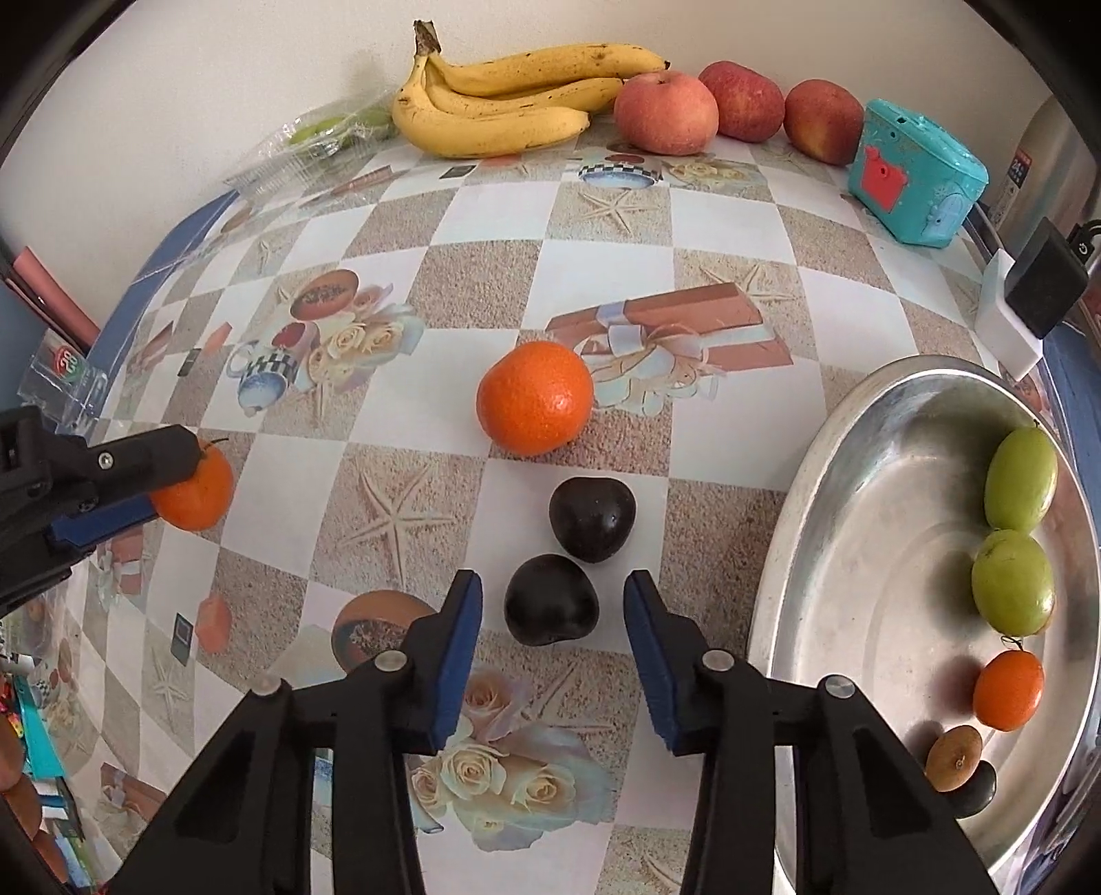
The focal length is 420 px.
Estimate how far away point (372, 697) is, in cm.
6.4
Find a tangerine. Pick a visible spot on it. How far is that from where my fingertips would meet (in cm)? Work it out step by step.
Where the fingertips would meet: pixel (552, 590), depth ≈ 12.9 cm
Tangerine: pixel (537, 393), depth ≈ 12.4 cm
Forward = object depth - fingertip depth = 12.4 - 12.9 = -0.5 cm
Right of the fingertips ≈ -0.4 cm
Down from the fingertips ≈ -6.0 cm
Total distance = √(forward² + right² + down²) = √((-0.5)² + (-0.4)² + (-6.0)²) = 6.0 cm
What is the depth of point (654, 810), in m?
0.10
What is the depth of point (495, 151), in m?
0.23
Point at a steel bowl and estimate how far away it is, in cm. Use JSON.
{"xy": [881, 529], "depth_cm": 12.1}
